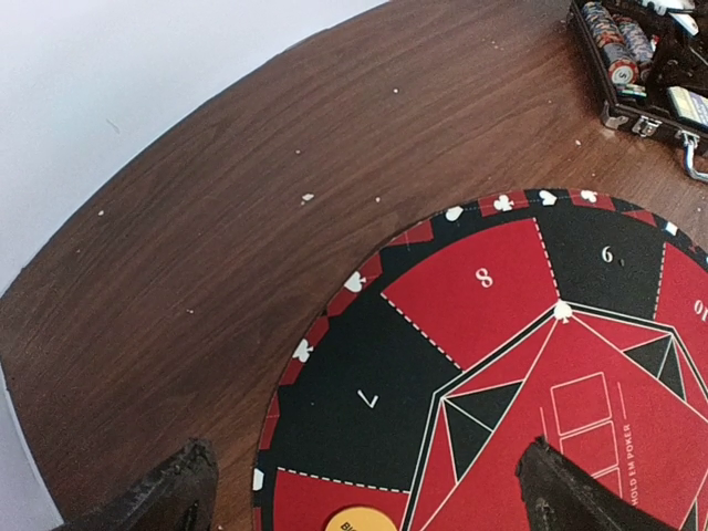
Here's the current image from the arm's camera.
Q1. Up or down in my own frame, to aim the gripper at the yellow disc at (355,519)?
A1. Shift down.

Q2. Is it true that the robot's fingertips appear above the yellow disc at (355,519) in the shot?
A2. Yes.

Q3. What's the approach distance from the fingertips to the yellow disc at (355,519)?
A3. The yellow disc at (355,519): 58 mm.

